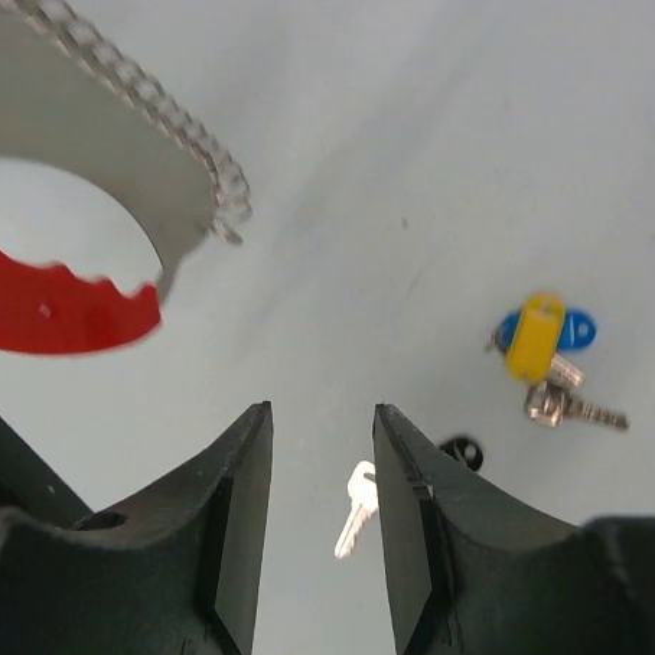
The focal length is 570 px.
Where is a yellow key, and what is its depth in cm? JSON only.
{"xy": [533, 346], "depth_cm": 29.4}
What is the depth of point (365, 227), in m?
0.323
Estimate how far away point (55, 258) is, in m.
0.354
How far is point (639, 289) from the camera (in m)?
0.295
